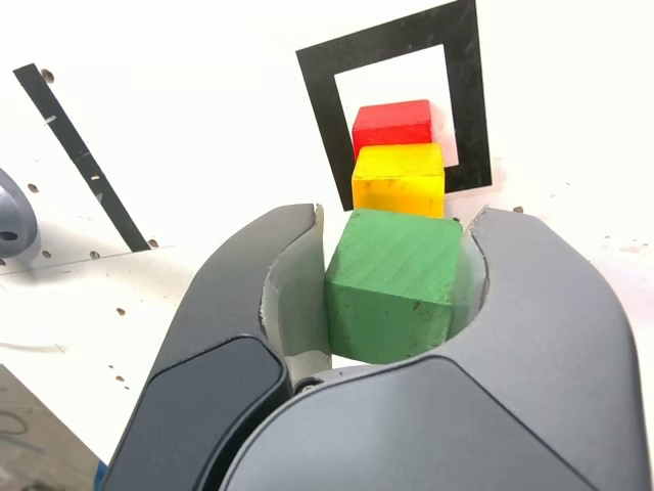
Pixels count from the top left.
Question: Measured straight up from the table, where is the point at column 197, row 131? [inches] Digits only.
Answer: 0.0

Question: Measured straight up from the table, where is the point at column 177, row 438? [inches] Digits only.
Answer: 8.4

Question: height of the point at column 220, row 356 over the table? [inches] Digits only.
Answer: 7.8

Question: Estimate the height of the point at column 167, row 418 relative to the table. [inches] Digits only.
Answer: 8.3

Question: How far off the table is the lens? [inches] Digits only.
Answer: 9.5

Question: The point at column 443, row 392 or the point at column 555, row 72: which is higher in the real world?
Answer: point at column 443, row 392

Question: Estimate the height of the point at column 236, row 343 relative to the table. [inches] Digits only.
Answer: 7.7

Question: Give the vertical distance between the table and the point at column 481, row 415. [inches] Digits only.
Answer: 8.2

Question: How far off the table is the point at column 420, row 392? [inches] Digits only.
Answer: 8.1

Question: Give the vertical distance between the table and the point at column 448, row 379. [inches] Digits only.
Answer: 8.0

